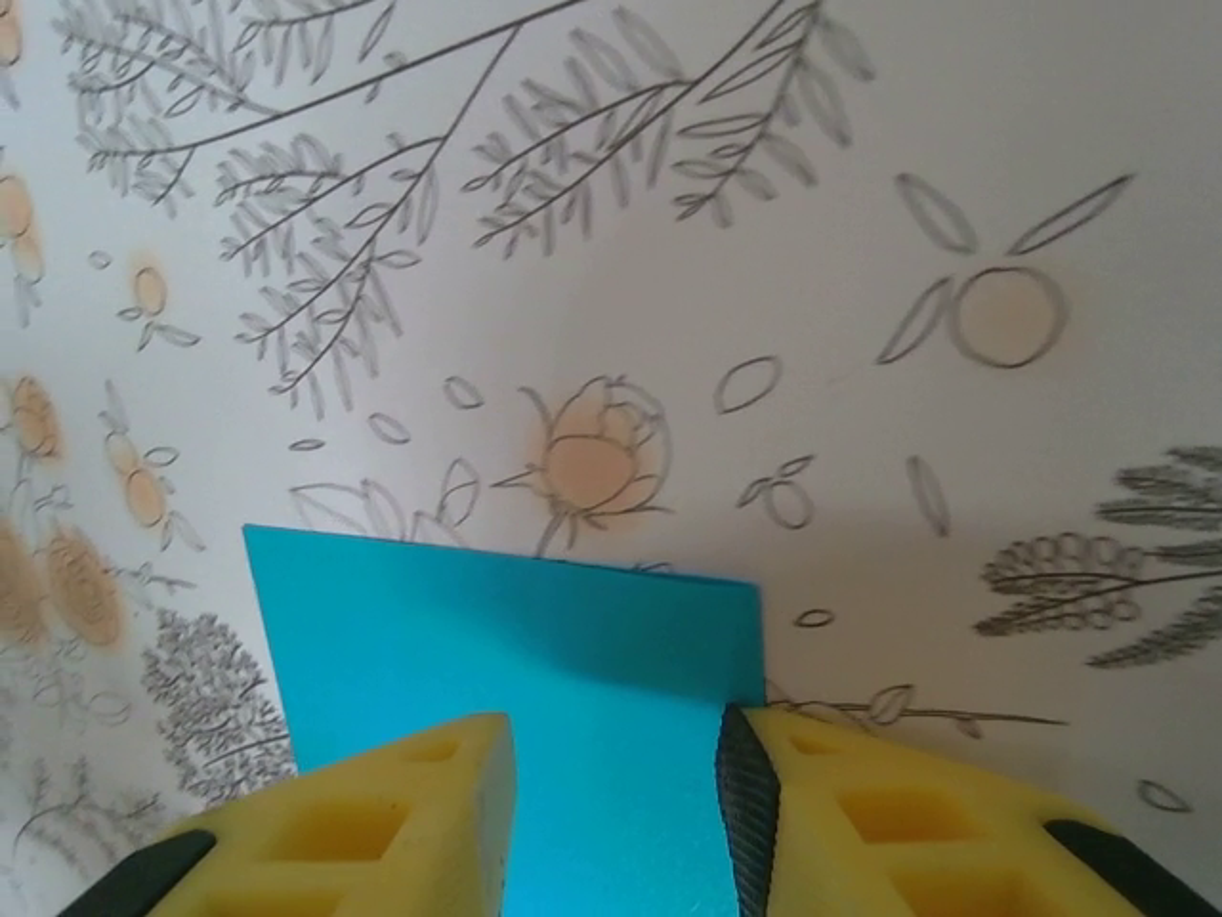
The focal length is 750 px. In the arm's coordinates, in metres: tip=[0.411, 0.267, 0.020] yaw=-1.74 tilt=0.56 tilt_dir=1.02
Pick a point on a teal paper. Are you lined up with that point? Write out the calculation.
Teal paper: pixel (613, 667)
Where the gripper would land: (648, 718)
Offset right in the picture ≈ -0.005 m
Offset up in the picture ≈ 0.006 m
Picture right, in the arm's axes = (cos(yaw), sin(yaw)) = (cos(-1.74), sin(-1.74)) = (-0.168, -0.986)
Picture up, in the arm's axes = (-sin(yaw), cos(yaw)) = (0.986, -0.168)
Move = offset right * picture right + offset up * picture up = -0.005 * (-0.168, -0.986) + 0.006 * (0.986, -0.168) = (0.007, 0.004) m
Goal = tip + move = (0.411, 0.267) + (0.007, 0.004) = (0.418, 0.271) m
Distance to move = sqrt(0.007^2 + 0.004^2) = 0.008 m
Lined up (within 0.02 m)? 0.008 < 0.02, so yes
